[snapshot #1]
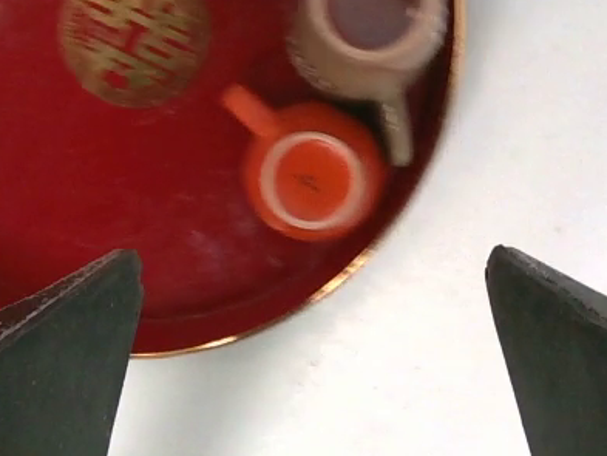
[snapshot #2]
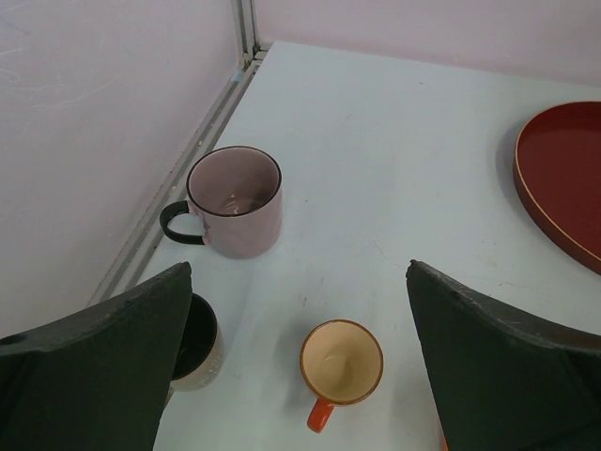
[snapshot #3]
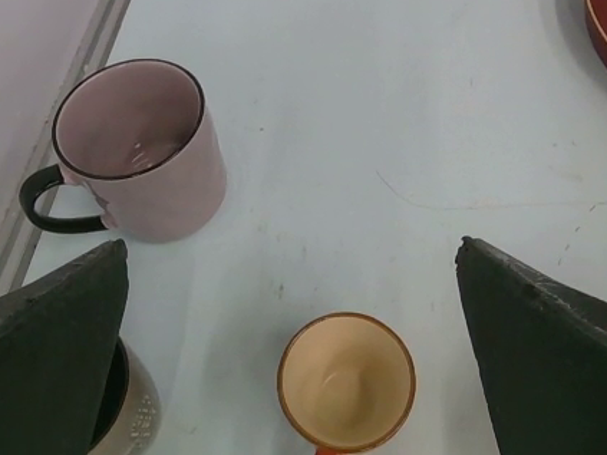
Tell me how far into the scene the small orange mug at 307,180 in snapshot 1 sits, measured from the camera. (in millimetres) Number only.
234
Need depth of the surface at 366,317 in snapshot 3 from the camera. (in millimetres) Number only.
279
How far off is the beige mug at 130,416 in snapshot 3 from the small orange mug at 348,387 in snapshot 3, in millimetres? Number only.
118
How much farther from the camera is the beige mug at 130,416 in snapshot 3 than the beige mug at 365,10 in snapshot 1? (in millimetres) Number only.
53
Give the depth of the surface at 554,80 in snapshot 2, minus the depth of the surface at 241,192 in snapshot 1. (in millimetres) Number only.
290
